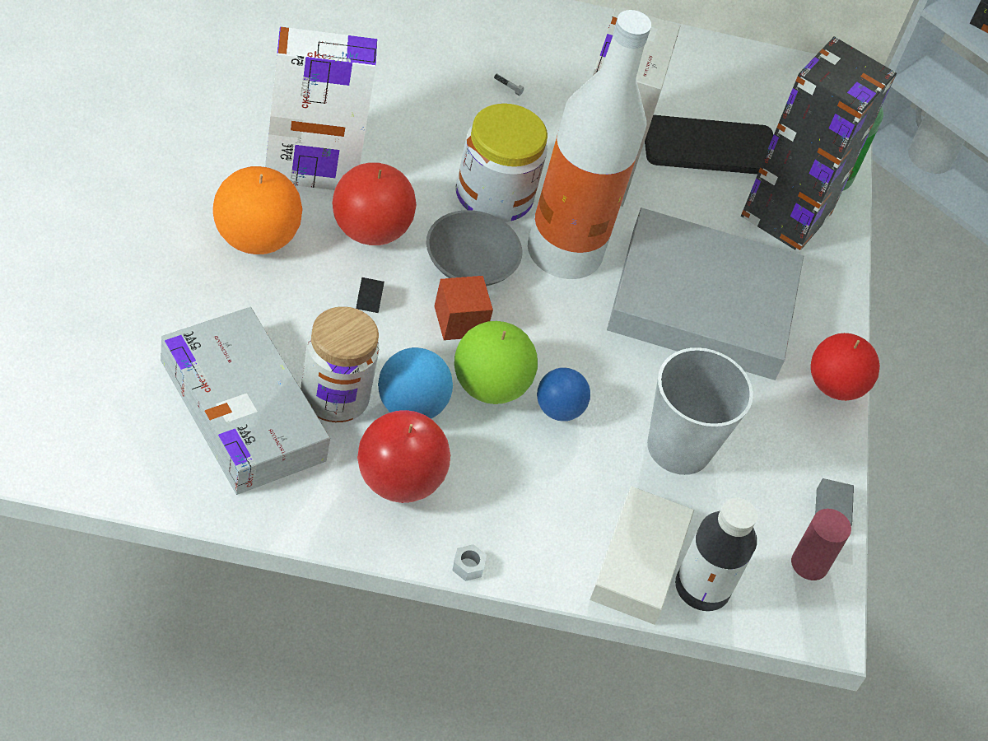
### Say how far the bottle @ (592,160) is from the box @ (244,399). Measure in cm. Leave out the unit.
38

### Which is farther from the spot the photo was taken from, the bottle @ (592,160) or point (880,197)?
point (880,197)

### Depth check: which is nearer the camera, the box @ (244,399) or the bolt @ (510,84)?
box

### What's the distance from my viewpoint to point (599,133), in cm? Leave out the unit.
168

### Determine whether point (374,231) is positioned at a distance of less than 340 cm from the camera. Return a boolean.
true

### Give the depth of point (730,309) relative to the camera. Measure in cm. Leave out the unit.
180

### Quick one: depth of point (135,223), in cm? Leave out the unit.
178

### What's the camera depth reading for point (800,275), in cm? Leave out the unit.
189

